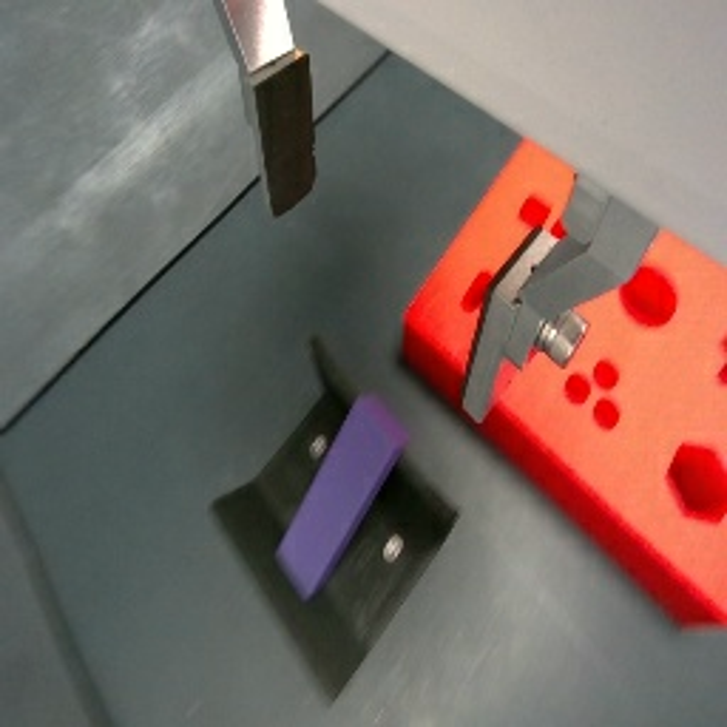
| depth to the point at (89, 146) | 14.0 in |
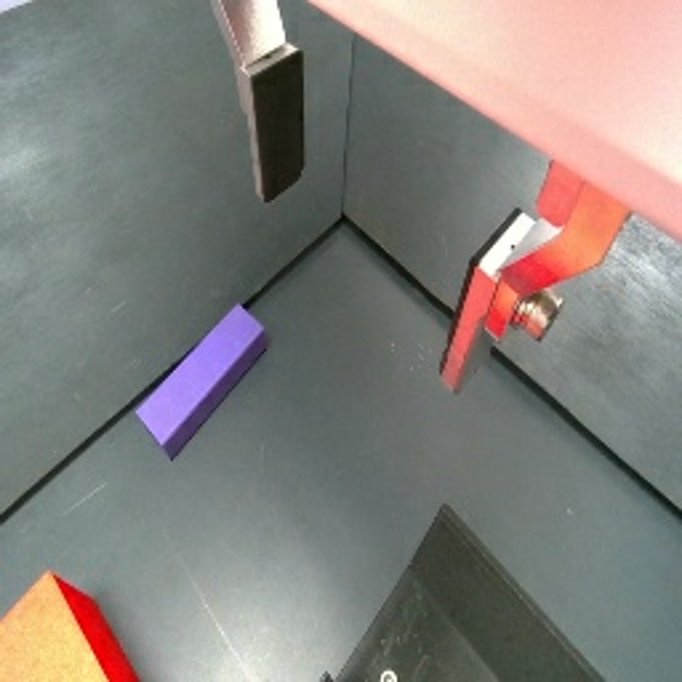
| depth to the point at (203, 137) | 13.1 in |
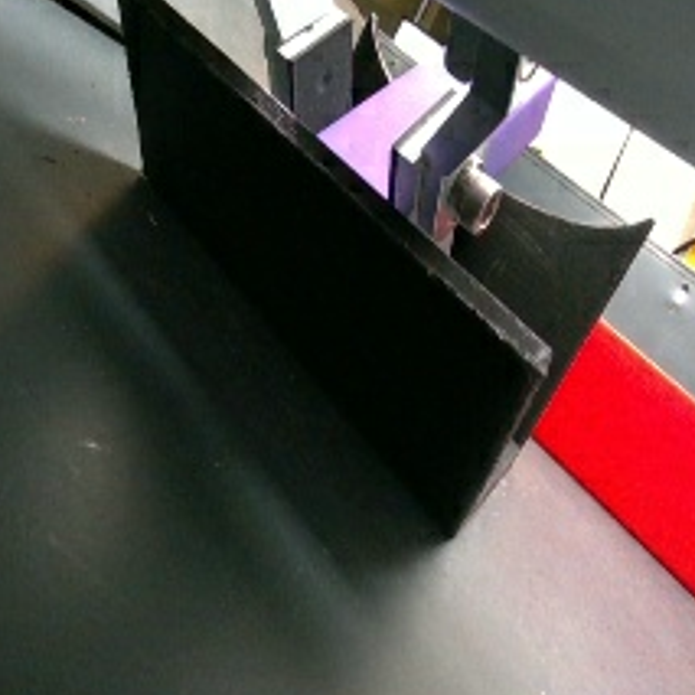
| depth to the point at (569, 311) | 6.5 in |
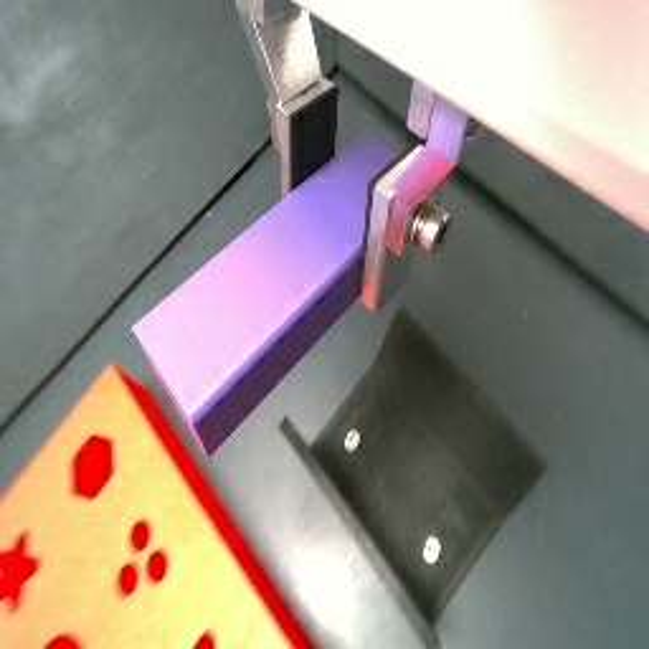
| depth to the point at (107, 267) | 14.5 in |
